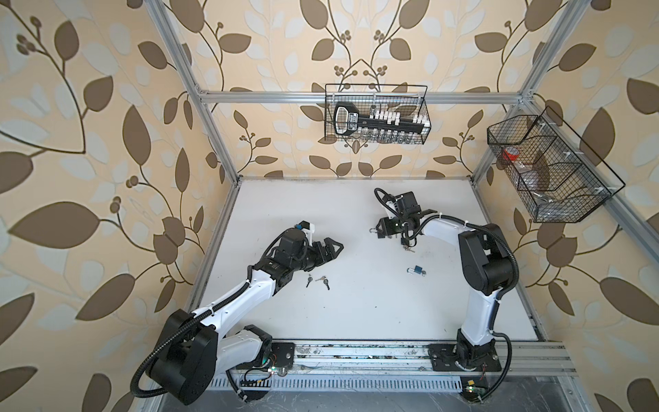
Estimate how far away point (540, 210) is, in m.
0.66
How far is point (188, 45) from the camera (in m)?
0.83
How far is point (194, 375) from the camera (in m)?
0.40
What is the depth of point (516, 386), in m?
0.70
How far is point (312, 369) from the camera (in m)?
0.73
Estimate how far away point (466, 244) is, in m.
0.53
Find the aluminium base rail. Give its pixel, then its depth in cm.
(320, 365), 74.3 cm
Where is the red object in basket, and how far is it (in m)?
(509, 152), 0.888 m
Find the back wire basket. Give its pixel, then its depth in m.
(373, 114), 0.835 m
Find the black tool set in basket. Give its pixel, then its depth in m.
(347, 119), 0.860 m
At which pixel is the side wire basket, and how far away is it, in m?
(559, 179), 0.743 m
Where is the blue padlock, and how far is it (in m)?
(416, 270), 0.929 m
